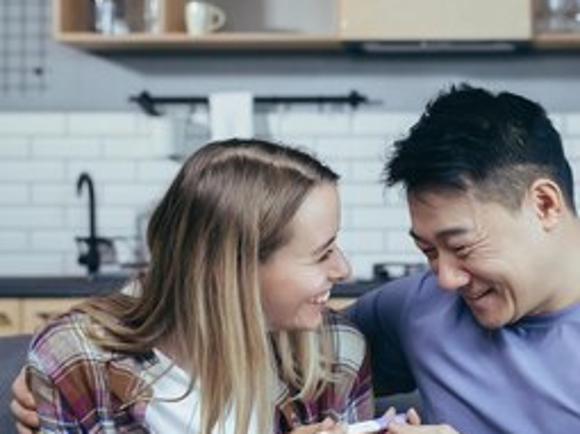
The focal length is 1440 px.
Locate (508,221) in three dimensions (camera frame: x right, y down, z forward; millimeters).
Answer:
(267, 5, 1747)

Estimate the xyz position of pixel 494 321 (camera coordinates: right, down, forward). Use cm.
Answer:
(26, 13, 178)

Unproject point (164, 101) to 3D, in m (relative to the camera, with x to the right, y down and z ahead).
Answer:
(-0.43, -0.40, 5.06)

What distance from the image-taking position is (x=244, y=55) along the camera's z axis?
16.8ft

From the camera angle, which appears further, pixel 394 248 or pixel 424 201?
pixel 394 248

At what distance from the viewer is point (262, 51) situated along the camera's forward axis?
16.7 feet

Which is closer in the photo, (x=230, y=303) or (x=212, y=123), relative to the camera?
(x=230, y=303)

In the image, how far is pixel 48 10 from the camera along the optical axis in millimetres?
5204

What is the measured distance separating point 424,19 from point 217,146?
111 inches

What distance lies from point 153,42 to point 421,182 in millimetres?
3180

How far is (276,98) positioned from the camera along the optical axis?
506 centimetres

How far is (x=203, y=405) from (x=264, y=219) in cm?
24

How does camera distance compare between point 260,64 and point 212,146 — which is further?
point 260,64

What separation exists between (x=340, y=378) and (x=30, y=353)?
39 cm

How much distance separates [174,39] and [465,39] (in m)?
0.95

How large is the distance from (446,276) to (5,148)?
361 centimetres

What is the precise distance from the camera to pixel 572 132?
4919mm

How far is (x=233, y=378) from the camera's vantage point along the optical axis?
179 cm

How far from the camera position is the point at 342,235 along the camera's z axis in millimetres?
4956

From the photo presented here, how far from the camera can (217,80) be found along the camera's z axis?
5.11 metres

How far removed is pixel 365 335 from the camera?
2019 mm
